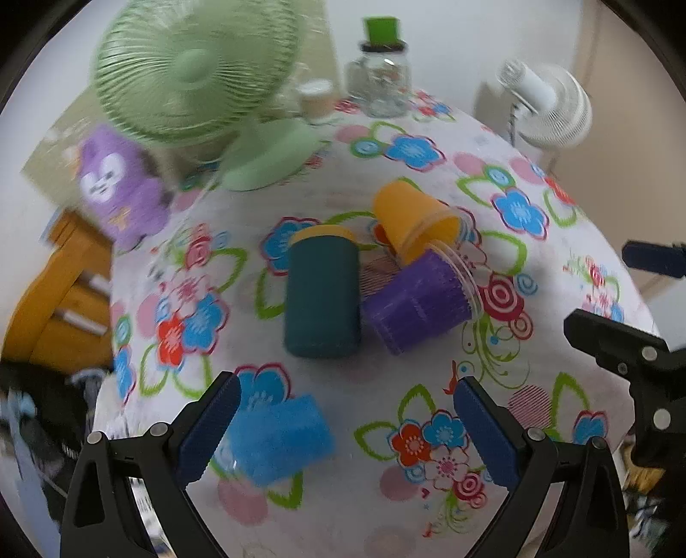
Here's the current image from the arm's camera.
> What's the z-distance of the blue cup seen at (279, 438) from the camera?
16.2 centimeters
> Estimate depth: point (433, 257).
18.7 centimeters
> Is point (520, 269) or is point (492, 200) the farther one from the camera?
Point (492, 200)
